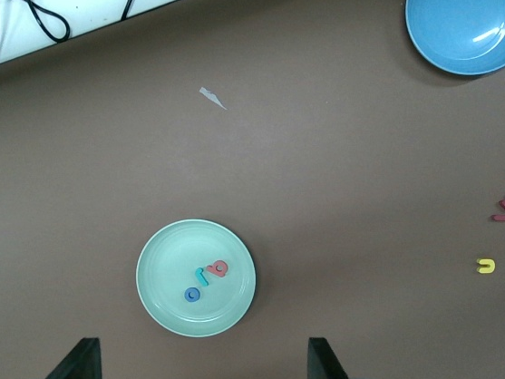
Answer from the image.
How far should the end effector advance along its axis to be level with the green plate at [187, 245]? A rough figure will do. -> Close to 43 cm.
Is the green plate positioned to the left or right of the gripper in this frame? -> Left, judging by the image.
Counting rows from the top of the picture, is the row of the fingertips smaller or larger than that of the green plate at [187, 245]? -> The row number is larger for the fingertips.
